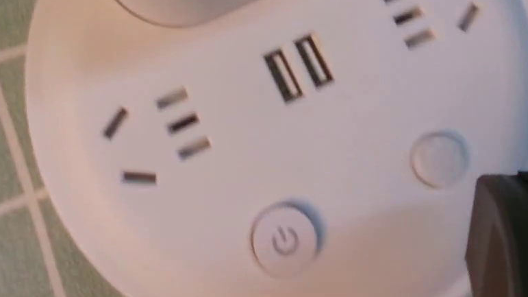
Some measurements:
Would the plain button at (441, 160) make it through a 2.7 cm-wide passage? Reply YES or NO.
=> YES
Width across the power button at (285, 239), please.
=> 1.6 cm
Please estimate how far the plain button at (441, 160) lies from the power button at (285, 239).
=> 4.3 cm
